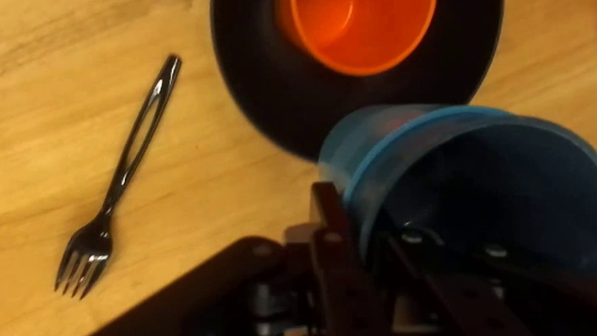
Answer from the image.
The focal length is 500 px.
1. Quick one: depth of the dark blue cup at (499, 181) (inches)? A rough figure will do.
Approximately 7 inches
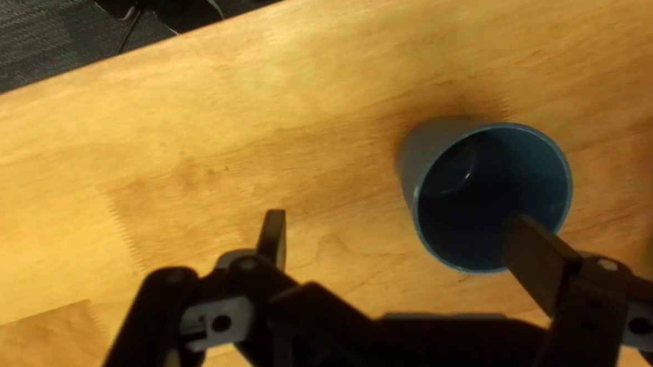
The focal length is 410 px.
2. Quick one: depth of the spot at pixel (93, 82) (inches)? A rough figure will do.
Approximately 10 inches
